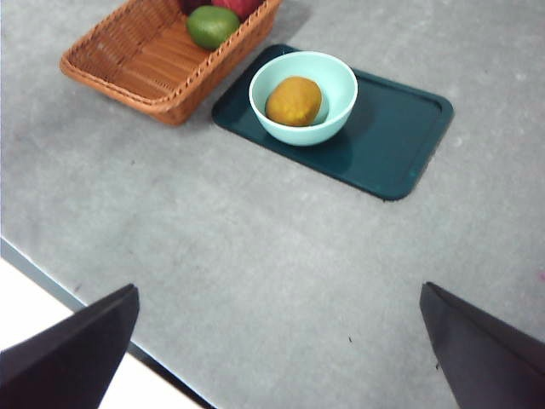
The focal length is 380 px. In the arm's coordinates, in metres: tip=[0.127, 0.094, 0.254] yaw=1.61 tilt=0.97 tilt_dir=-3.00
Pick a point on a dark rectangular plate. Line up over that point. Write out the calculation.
Dark rectangular plate: pixel (392, 137)
Spot straight below the gripper: (319, 399)
Error right in the picture ≈ 0.099 m
Error up in the picture ≈ 0.272 m
Picture right, in the arm's axes = (cos(yaw), sin(yaw)) = (cos(1.61), sin(1.61)) = (-0.039, 0.999)
Picture up, in the arm's axes = (-sin(yaw), cos(yaw)) = (-0.999, -0.039)
Move = error right · picture right + error up · picture up = 0.099 · (-0.039, 0.999) + 0.272 · (-0.999, -0.039) = (-0.276, 0.088) m
New position = tip + move = (0.127, 0.094) + (-0.276, 0.088) = (-0.149, 0.182) m
Distance to move = √((-0.276)² + 0.088²) = 0.290 m
Lined up to begin with (within 0.02 m)? 0.290 ≥ 0.02, so no
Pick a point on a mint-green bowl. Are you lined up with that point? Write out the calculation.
Mint-green bowl: pixel (336, 81)
Spot straight below the gripper: (319, 399)
Error right in the picture ≈ 0.039 m
Error up in the picture ≈ 0.329 m
Picture right, in the arm's axes = (cos(yaw), sin(yaw)) = (cos(1.61), sin(1.61)) = (-0.039, 0.999)
Picture up, in the arm's axes = (-sin(yaw), cos(yaw)) = (-0.999, -0.039)
Move = error right · picture right + error up · picture up = 0.039 · (-0.039, 0.999) + 0.329 · (-0.999, -0.039) = (-0.330, 0.026) m
New position = tip + move = (0.127, 0.094) + (-0.330, 0.026) = (-0.203, 0.120) m
Distance to move = √((-0.330)² + 0.026²) = 0.331 m
Lined up (within 0.02 m)? 0.331 ≥ 0.02, so no
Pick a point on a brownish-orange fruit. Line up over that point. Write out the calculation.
Brownish-orange fruit: pixel (294, 101)
Spot straight below the gripper: (319, 399)
Error right in the picture ≈ -0.011 m
Error up in the picture ≈ 0.292 m
Picture right, in the arm's axes = (cos(yaw), sin(yaw)) = (cos(1.61), sin(1.61)) = (-0.039, 0.999)
Picture up, in the arm's axes = (-sin(yaw), cos(yaw)) = (-0.999, -0.039)
Move = error right · picture right + error up · picture up = -0.011 · (-0.039, 0.999) + 0.292 · (-0.999, -0.039) = (-0.291, -0.022) m
New position = tip + move = (0.127, 0.094) + (-0.291, -0.022) = (-0.164, 0.072) m
Distance to move = √((-0.291)² + (-0.022)²) = 0.292 m
Lined up to begin with (within 0.02 m)? 0.292 ≥ 0.02, so no
